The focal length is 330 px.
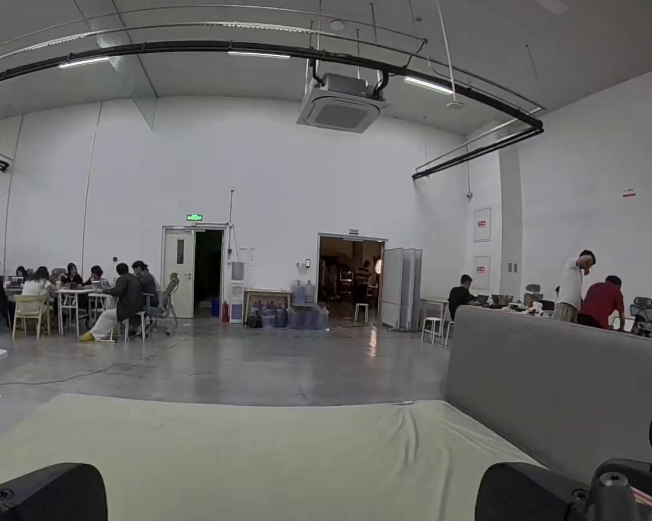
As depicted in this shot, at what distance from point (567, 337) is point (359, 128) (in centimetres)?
433.7

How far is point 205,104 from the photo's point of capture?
6.938 m

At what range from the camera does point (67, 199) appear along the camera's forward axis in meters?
6.002

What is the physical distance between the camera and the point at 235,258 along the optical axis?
22.858ft

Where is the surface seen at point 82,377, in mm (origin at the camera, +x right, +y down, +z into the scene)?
(-2465, 1135, 2528)

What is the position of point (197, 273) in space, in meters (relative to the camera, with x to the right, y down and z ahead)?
(-2.938, 0.259, 7.114)

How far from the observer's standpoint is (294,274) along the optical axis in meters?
7.261

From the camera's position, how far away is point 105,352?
353.6cm

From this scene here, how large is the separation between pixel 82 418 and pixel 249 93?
7598 millimetres

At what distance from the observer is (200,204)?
6.830 metres

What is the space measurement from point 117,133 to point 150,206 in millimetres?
2127

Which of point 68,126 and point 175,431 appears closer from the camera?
point 175,431

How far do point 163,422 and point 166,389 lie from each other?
1867mm

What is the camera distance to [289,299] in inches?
269.83

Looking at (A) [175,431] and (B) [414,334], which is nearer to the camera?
(A) [175,431]

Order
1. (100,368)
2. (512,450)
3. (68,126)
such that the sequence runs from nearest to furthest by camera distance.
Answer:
(512,450), (100,368), (68,126)

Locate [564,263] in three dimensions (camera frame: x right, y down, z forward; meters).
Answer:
(5.233, -0.109, 6.015)

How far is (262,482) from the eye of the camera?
0.786 metres

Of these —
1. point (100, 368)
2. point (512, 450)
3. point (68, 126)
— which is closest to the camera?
point (512, 450)

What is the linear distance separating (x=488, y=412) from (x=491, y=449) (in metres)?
0.225

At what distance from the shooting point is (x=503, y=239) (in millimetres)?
7193

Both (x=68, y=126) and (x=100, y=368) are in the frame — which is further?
(x=68, y=126)

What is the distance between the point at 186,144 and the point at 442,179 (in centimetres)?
636.3
